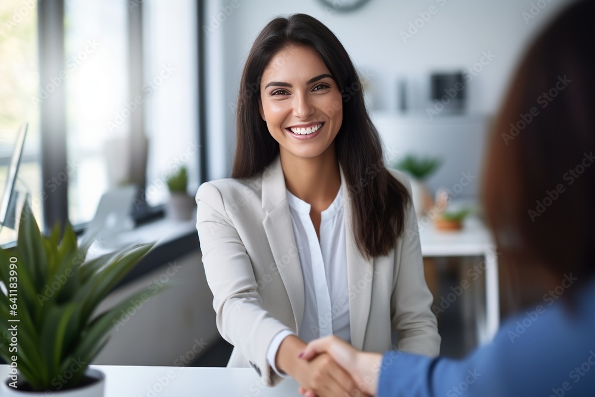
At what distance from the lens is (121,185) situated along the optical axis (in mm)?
3096

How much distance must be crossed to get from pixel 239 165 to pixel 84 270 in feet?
2.55

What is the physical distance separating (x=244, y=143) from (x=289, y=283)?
418mm

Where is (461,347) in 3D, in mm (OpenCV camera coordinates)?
(989, 901, 3441)

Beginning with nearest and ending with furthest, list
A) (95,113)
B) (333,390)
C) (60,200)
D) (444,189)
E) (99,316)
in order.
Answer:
(99,316) → (333,390) → (60,200) → (95,113) → (444,189)

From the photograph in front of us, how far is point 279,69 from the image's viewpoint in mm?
1441

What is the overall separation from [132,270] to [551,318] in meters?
2.16

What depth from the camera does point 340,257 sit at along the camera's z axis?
1473 millimetres

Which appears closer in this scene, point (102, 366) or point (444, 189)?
point (102, 366)

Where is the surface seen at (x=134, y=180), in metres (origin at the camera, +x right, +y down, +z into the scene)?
(-0.92, -0.10, 3.22)

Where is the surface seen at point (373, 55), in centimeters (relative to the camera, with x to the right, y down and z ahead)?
(68, -127, 507)

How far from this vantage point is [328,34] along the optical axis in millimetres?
1445

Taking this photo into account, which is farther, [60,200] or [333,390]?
[60,200]

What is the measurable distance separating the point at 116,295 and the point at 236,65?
9.44ft

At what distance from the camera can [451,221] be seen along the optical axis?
321cm

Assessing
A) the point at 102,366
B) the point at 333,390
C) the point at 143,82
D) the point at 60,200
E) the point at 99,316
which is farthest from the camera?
the point at 143,82

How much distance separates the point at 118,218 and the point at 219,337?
1673mm

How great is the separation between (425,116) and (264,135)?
135 inches

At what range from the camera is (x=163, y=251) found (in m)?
3.01

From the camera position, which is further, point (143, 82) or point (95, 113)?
point (143, 82)

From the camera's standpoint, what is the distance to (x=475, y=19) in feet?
16.3

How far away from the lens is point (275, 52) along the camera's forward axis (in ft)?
4.78

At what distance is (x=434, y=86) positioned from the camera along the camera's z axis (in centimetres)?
486
